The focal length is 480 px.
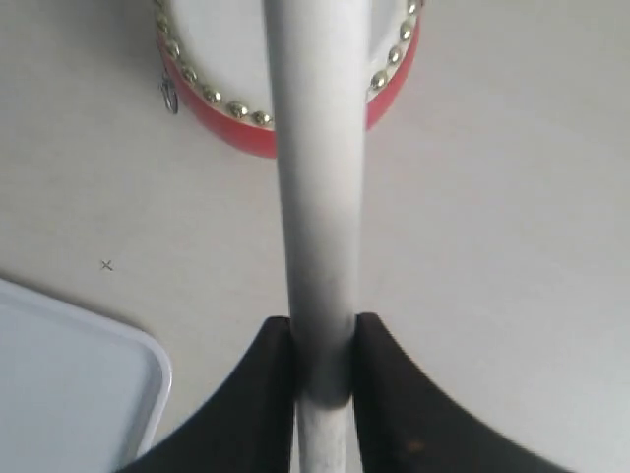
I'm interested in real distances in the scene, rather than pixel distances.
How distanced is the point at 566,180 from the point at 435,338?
0.448 ft

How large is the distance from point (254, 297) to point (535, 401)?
0.660ft

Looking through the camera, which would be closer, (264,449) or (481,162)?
(264,449)

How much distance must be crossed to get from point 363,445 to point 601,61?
0.33m

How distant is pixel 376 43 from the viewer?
0.22 metres

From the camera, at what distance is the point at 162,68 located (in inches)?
12.70

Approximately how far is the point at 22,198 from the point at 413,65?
274mm

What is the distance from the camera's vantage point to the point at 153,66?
0.32 metres

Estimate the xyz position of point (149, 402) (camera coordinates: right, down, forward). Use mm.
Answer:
(-109, 122, 324)

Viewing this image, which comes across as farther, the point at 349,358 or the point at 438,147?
the point at 438,147

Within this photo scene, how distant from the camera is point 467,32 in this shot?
324 mm

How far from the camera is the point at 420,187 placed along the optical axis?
326 mm

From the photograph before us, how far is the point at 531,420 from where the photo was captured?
1.077 feet

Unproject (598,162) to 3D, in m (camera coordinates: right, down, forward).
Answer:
(0.190, -0.037, 0.326)

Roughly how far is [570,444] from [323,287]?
31.9 centimetres

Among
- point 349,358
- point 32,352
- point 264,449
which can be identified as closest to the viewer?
point 264,449

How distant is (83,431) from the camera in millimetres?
324

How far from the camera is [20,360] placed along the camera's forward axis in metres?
0.32

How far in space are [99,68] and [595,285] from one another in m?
0.36

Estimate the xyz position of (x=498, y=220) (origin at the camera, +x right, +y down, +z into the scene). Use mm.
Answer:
(124, 2, 326)

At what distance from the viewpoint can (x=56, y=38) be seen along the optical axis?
32.1cm

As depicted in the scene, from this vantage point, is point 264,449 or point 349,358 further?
point 349,358

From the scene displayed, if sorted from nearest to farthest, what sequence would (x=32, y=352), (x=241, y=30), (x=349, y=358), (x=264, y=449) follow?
(x=264, y=449)
(x=349, y=358)
(x=241, y=30)
(x=32, y=352)
